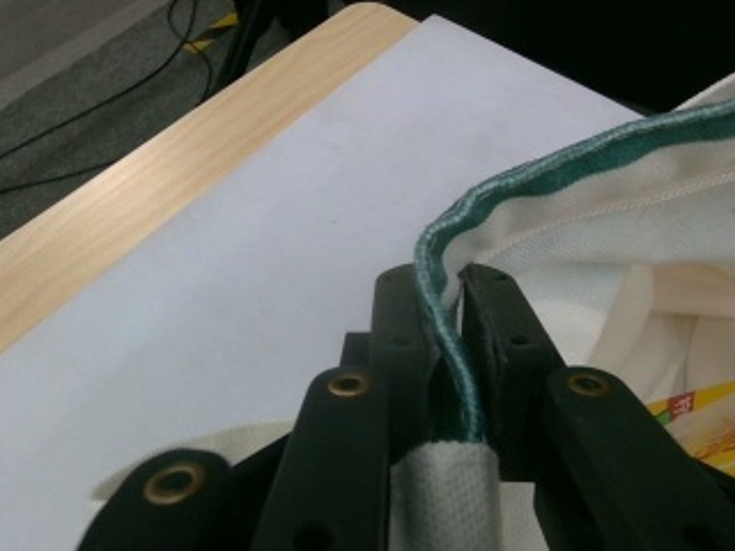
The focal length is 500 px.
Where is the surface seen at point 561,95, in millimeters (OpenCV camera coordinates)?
(129, -120, 324)

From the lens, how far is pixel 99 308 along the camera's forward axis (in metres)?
0.25

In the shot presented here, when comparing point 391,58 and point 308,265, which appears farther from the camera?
point 391,58

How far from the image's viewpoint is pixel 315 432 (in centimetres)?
6.4

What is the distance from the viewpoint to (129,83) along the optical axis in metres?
1.36

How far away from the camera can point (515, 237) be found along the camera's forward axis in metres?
0.13

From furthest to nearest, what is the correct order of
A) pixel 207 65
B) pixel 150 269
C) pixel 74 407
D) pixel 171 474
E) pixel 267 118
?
pixel 207 65 > pixel 267 118 > pixel 150 269 > pixel 74 407 > pixel 171 474

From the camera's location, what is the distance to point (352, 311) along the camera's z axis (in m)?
0.25

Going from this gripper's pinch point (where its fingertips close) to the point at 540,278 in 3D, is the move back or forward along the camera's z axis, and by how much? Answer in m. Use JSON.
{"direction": "forward", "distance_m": 0.037}

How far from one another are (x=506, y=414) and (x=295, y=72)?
13.16 inches

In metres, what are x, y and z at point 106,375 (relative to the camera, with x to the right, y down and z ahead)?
(-0.119, 0.046, 0.234)

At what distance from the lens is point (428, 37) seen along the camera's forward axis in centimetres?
34.9

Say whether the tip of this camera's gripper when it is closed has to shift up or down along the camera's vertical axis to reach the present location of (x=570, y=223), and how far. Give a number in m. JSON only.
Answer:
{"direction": "up", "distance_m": 0.022}

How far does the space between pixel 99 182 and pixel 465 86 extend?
9.43 inches

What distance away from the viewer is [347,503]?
0.05 m

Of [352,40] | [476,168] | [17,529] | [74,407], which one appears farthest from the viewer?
[352,40]

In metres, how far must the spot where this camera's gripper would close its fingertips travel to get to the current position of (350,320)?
0.14

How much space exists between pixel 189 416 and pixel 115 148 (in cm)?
122.6

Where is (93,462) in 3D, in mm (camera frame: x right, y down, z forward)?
(-116, 79, 216)

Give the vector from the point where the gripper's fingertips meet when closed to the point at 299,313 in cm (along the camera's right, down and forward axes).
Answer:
(-4.9, 1.1, 13.6)

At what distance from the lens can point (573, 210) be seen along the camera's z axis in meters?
0.13

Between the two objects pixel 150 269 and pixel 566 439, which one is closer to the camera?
pixel 566 439

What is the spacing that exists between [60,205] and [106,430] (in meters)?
0.16

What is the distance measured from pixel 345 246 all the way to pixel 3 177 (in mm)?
1290

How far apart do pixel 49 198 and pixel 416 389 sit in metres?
1.35

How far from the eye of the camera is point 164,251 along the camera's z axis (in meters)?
0.27

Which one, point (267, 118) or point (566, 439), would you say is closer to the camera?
point (566, 439)
